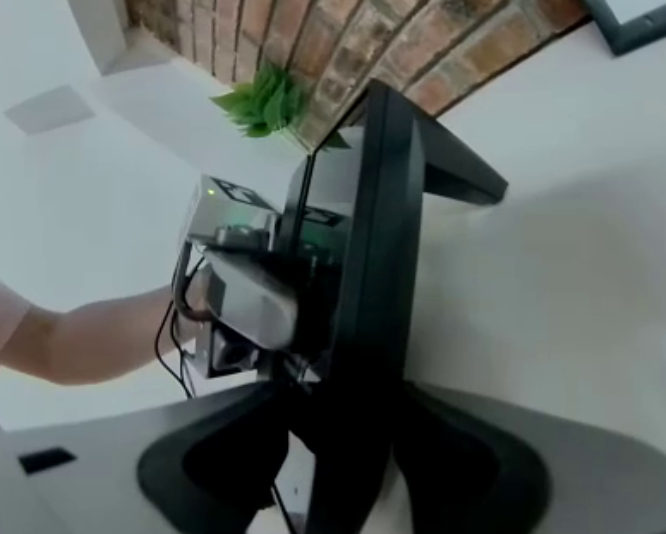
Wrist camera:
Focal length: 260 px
the thin black panel near (x=366, y=284) depth estimate: 0.090 metres
pixel (x=409, y=237) camera depth: 0.096 metres
pixel (x=213, y=170) or pixel (x=483, y=74) in front: Pixel (x=483, y=74)
